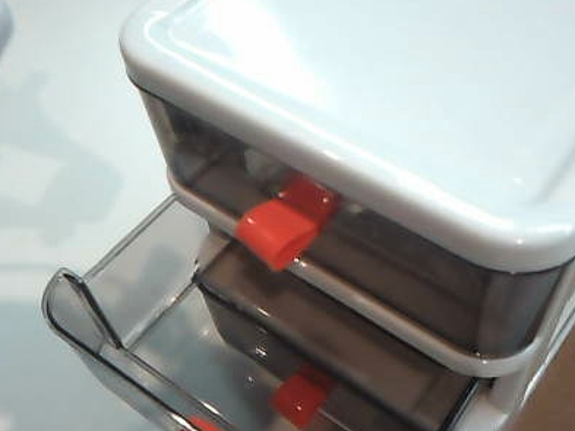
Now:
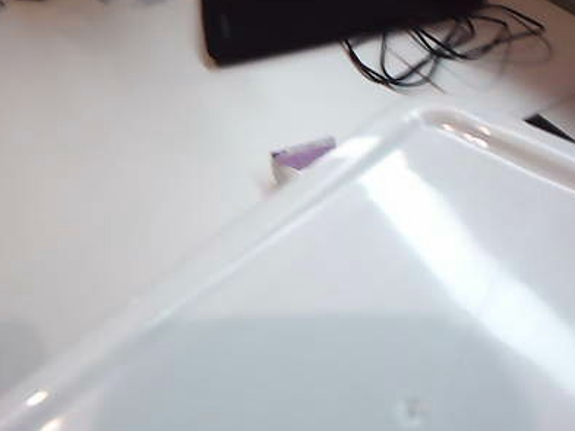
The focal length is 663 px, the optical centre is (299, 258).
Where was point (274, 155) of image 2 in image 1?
hidden
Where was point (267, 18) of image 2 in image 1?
out of view
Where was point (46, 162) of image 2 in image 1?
hidden
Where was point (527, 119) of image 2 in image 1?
out of view
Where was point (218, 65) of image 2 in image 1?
out of view
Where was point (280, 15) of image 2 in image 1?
out of view
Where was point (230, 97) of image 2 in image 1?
out of view
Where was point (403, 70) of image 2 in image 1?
out of view
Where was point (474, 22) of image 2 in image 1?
out of view
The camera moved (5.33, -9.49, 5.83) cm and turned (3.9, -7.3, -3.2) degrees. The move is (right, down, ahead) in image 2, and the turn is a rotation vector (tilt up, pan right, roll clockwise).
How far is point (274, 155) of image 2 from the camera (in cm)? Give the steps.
In image 1: hidden, so can't triangulate
Estimated depth: about 52.4 cm
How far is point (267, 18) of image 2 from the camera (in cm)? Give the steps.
In image 1: out of view, so can't triangulate
Estimated depth: about 68.5 cm
